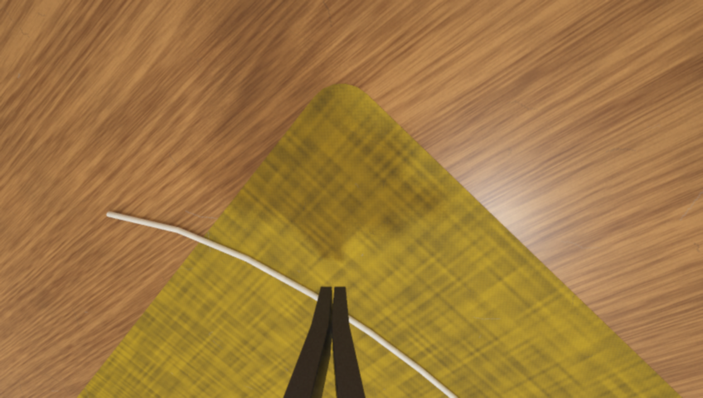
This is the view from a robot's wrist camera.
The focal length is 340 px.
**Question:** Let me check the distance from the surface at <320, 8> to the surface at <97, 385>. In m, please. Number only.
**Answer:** 0.334

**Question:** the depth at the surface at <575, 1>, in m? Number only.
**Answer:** 0.129

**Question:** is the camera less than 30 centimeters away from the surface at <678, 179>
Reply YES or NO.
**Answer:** YES

